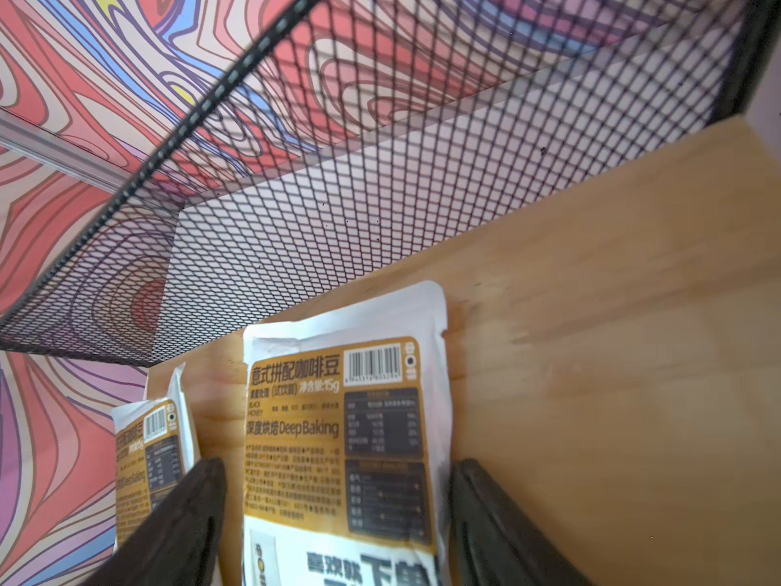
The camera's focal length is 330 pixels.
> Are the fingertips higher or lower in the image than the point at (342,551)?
higher
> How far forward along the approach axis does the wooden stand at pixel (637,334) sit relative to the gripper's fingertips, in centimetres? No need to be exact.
~1 centimetre
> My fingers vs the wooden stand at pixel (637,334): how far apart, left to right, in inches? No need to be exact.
3 inches to the right
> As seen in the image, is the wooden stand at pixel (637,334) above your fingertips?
yes
